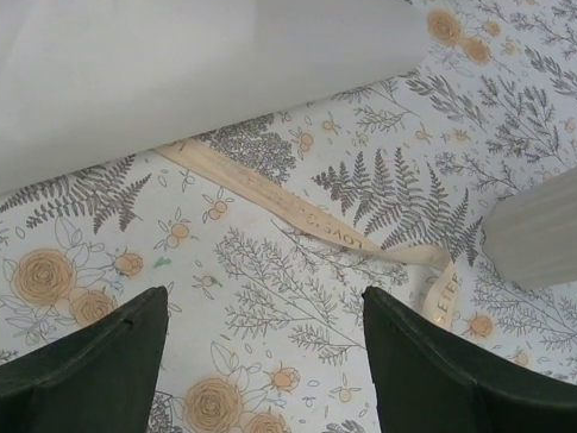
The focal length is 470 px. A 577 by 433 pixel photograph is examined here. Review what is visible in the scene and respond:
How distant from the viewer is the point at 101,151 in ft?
1.072

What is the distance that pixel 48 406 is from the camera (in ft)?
0.222

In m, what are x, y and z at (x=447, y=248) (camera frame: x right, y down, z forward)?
(0.135, 0.027, 0.402)

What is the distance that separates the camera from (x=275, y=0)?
35.0 centimetres

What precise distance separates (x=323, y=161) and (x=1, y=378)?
339mm

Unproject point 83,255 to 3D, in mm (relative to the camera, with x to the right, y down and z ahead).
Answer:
(-145, 27, 322)

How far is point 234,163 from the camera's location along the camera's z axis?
0.373 metres

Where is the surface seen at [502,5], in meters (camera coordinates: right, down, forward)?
(0.224, -0.221, 0.507)

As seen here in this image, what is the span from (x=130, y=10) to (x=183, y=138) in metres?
0.099

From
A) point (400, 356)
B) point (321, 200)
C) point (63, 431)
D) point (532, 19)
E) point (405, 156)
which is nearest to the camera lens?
point (63, 431)

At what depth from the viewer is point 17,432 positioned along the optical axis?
5.9 cm

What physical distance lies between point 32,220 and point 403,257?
28.4 centimetres

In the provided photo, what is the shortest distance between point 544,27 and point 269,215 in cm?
37.8

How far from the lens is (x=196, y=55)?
31.7 centimetres

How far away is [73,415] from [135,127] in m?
0.274

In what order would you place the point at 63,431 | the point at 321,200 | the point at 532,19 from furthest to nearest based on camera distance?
the point at 532,19, the point at 321,200, the point at 63,431

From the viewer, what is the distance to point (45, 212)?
1.064ft

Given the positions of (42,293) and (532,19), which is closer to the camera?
(42,293)

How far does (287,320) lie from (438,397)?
268 millimetres

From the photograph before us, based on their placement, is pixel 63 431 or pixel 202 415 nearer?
pixel 63 431

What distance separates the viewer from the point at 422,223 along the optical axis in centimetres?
40.3

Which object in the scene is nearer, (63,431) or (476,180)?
(63,431)

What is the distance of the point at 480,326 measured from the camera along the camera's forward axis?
0.387 m
